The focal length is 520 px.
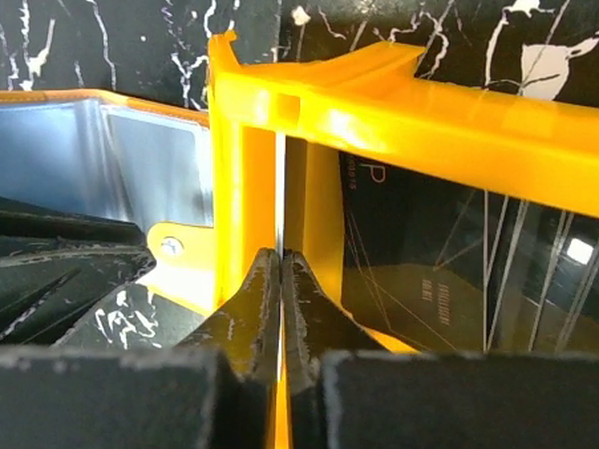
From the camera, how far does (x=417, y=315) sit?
203 mm

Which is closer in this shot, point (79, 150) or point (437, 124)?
point (437, 124)

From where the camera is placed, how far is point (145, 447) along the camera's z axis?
0.03m

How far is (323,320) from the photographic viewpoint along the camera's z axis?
0.308 ft

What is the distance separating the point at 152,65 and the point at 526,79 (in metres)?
0.15

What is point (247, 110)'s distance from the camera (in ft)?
0.37

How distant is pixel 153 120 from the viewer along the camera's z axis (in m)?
0.21

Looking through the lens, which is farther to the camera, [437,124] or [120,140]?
[120,140]

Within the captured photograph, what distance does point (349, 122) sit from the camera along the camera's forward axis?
10.1cm

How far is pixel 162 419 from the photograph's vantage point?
0.106ft

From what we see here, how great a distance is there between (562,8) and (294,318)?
0.373ft

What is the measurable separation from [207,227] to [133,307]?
0.369 feet

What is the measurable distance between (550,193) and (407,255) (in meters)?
0.11

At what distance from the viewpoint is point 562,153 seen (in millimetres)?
86

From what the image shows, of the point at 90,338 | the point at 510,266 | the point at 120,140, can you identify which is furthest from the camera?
the point at 90,338

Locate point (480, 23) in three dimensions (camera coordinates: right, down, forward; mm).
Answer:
(53, -59, 150)

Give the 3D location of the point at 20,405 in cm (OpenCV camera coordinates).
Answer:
(-1.8, 1.1, 3.3)

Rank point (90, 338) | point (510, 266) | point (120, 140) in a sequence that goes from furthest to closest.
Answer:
point (90, 338), point (120, 140), point (510, 266)

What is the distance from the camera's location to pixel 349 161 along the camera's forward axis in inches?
7.44

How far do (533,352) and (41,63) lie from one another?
250 millimetres

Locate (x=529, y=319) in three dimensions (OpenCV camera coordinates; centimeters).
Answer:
(7.9, 3.2, 18.1)

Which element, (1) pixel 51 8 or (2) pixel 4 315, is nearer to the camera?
(2) pixel 4 315

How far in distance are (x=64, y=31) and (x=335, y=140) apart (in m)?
0.19
